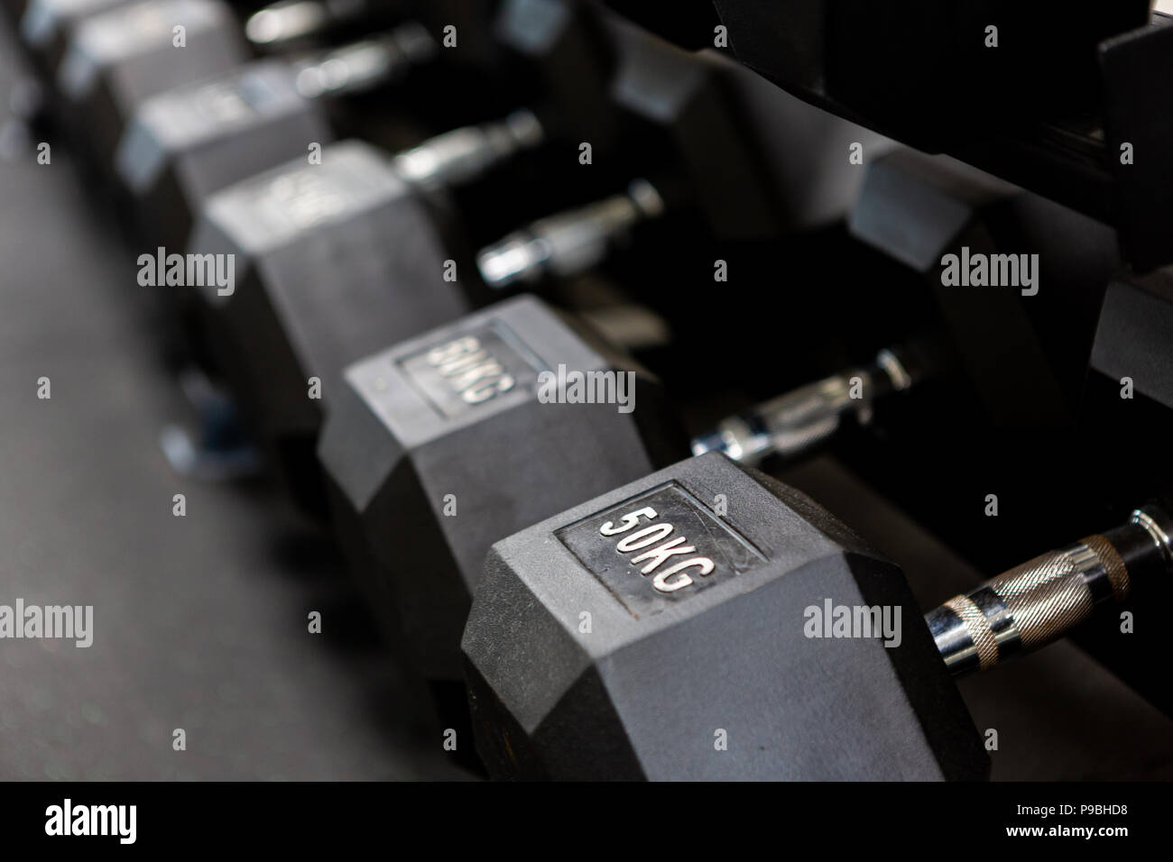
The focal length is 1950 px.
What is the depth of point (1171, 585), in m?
0.844
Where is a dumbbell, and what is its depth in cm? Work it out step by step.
Pixel: (520, 452)
Endpoints: (332, 503), (919, 348)
Span in pixels = sqrt((919 - 332)**2 + (503 - 348)**2) = 607 px
Physical span ~ 28.8 cm
Distance from the camera = focal length * physical span / span in pixels = 1950 * 28.8 / 607 = 92.5 cm
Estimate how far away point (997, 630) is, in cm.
82.2
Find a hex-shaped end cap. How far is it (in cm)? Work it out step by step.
Pixel: (705, 644)
Endpoints: (469, 616), (948, 675)
Span in pixels = sqrt((948 - 469)**2 + (675 - 616)**2) = 483 px
Physical span ~ 18.8 cm
Distance from the camera = focal length * physical span / span in pixels = 1950 * 18.8 / 483 = 75.9 cm
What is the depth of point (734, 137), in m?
1.132
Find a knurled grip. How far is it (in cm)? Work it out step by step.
Pixel: (1029, 605)
Endpoints: (939, 646), (1122, 561)
Span in pixels = sqrt((1122 - 939)**2 + (646 - 561)**2) = 202 px
Physical span ~ 8.6 cm
Distance from the camera = focal length * physical span / span in pixels = 1950 * 8.6 / 202 = 83.0 cm
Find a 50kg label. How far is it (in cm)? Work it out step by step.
Pixel: (660, 548)
Endpoints: (558, 538), (761, 553)
Span in pixels = sqrt((761 - 558)**2 + (553 - 538)**2) = 204 px
Physical span ~ 8.2 cm
Distance from the camera = focal length * physical span / span in pixels = 1950 * 8.2 / 204 = 78.4 cm
